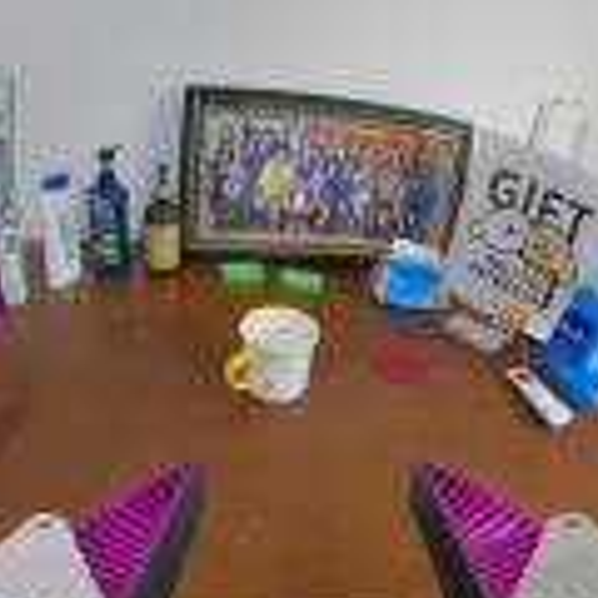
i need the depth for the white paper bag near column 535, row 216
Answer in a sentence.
Along the camera's viewing axis, the white paper bag near column 535, row 216 is 68.9 cm out.
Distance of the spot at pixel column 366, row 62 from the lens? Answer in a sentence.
Looking through the camera, the spot at pixel column 366, row 62 is about 78.7 cm away.
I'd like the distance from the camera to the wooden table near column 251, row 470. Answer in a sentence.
The wooden table near column 251, row 470 appears at a camera distance of 44.9 cm.
